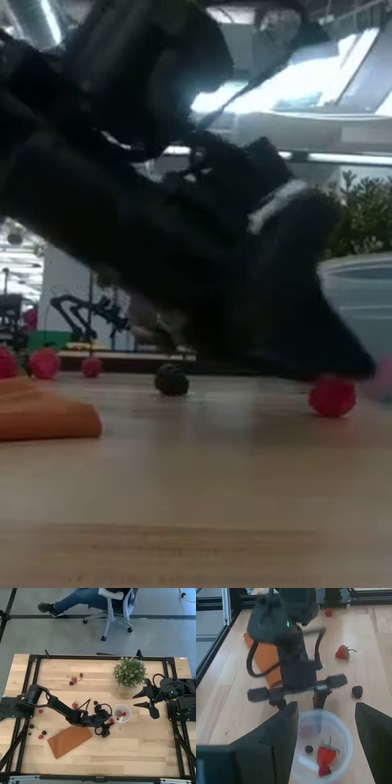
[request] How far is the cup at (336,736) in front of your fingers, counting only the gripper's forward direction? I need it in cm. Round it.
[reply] 14
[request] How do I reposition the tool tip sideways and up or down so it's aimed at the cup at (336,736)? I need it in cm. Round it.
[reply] 3 right, then 12 down
